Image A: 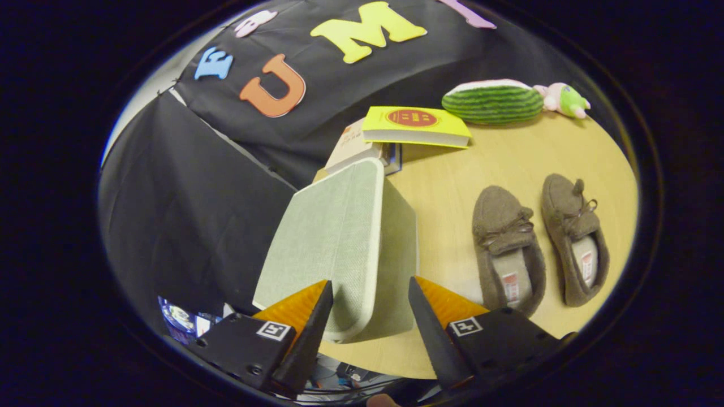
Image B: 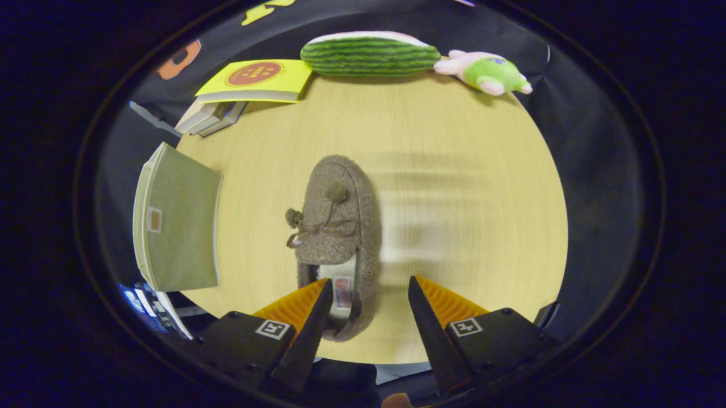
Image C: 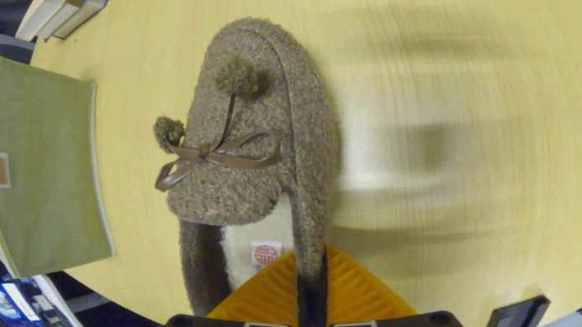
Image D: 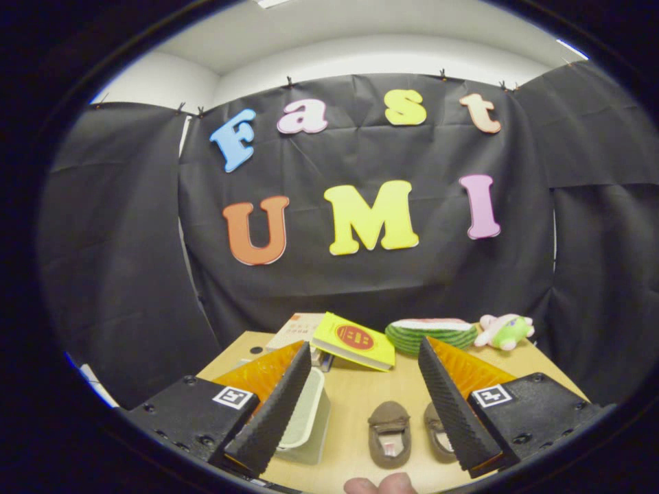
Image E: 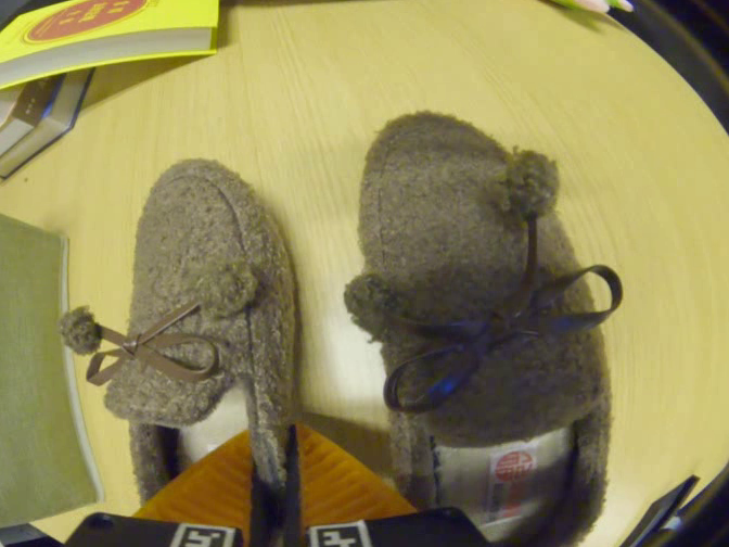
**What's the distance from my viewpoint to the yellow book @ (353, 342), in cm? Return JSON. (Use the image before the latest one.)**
{"result_cm": 62.5}

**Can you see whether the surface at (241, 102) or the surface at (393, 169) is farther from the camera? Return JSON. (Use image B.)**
{"result": "surface at (241, 102)"}

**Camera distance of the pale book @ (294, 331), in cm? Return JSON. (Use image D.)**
{"result_cm": 72.5}

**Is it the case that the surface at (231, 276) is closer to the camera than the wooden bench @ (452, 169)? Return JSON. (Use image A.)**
{"result": false}

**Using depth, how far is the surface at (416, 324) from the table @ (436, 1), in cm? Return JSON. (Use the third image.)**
{"result_cm": 25.2}

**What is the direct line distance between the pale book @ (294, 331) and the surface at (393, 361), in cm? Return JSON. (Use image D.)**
{"result_cm": 35.3}

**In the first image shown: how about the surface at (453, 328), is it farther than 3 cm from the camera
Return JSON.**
{"result": true}

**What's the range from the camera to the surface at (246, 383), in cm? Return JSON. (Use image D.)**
{"result_cm": 8.4}

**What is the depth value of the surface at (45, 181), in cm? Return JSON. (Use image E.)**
{"result_cm": 25.9}

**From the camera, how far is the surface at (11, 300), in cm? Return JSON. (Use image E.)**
{"result_cm": 15.2}

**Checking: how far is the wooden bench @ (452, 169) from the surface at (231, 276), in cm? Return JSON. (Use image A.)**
{"result_cm": 114.9}

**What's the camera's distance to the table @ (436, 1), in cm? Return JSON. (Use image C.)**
{"result_cm": 16.8}

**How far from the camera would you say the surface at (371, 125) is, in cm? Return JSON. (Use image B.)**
{"result_cm": 28.2}

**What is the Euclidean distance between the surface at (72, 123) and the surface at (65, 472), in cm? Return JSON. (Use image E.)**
{"result_cm": 42.0}

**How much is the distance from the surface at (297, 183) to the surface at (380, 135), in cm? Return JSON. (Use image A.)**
{"result_cm": 81.1}

